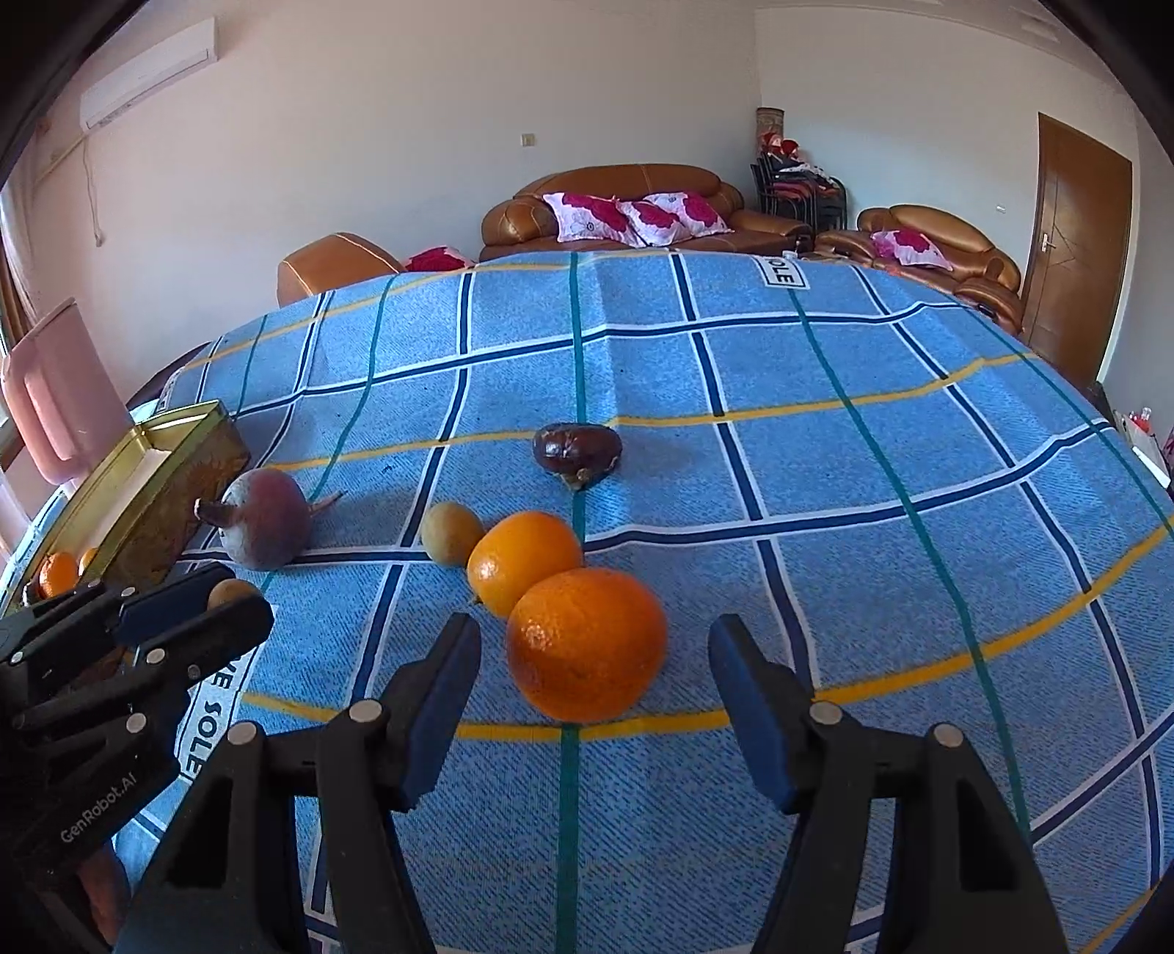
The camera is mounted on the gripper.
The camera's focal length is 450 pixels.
Which one is less deep in the scene, the purple round fruit at [265, 518] or the large orange?
Answer:
large orange
What's the minimum gripper opening that fits around the dark brown fruit at [578, 452]? Use cm. Digits only.
Answer:
3.9
Can you tell how far the dark brown fruit at [578, 452] is from the camera? Use cm. Digits only.
Answer:
18.7
What distance separates the small yellow-green fruit at [452, 533] from the camera? Use cm. Digits only.
Answer:
16.9
